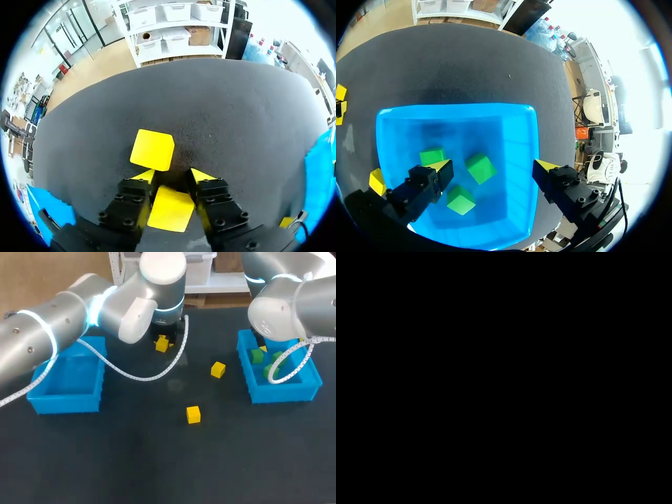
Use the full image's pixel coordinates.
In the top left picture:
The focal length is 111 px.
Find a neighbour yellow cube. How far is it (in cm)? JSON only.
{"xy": [152, 150], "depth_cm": 8.6}
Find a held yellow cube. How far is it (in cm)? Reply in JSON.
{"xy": [169, 208], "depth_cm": 7.6}
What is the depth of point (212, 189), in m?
0.071
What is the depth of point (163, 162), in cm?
8.2
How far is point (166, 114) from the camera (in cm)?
13.0
